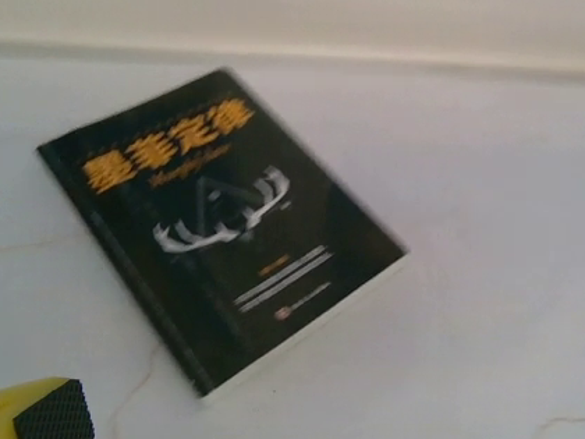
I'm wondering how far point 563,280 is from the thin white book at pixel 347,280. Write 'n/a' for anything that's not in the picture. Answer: n/a
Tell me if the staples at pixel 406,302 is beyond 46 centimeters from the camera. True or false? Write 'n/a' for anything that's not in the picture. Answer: n/a
